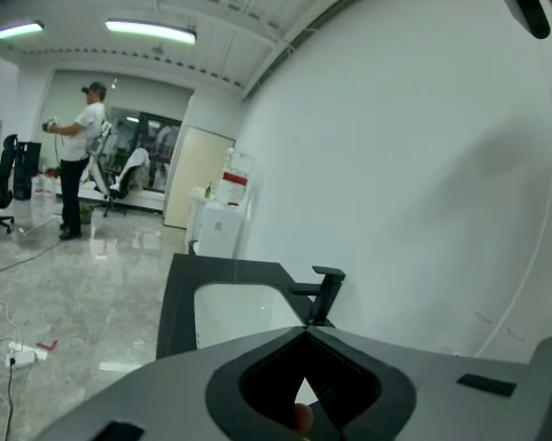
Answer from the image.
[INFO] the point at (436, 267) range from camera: 25 centimeters
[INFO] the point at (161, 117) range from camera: 287 centimeters
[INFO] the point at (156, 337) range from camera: 87 centimeters
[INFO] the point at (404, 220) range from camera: 34 centimeters
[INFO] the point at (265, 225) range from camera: 106 centimeters
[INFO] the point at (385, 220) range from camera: 39 centimeters
